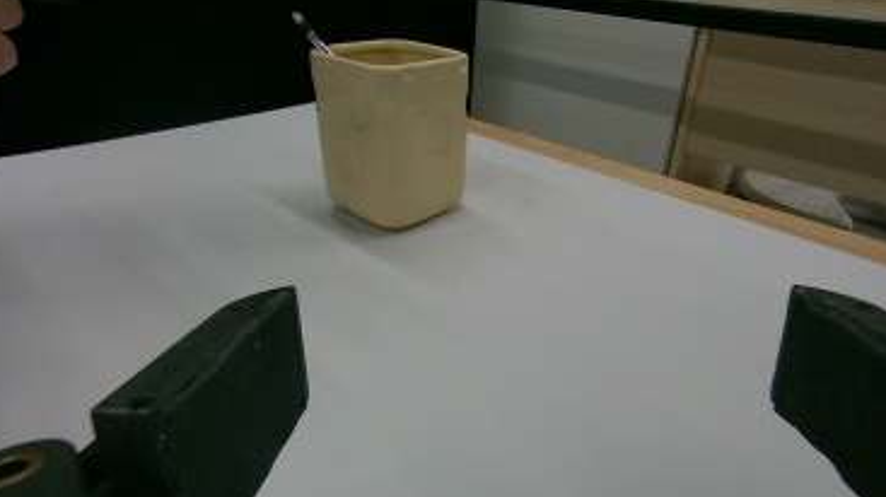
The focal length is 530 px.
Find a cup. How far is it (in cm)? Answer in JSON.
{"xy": [389, 83], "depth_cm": 30.3}
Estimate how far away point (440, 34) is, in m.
1.483
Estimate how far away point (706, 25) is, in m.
1.051
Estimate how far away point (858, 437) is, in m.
0.075
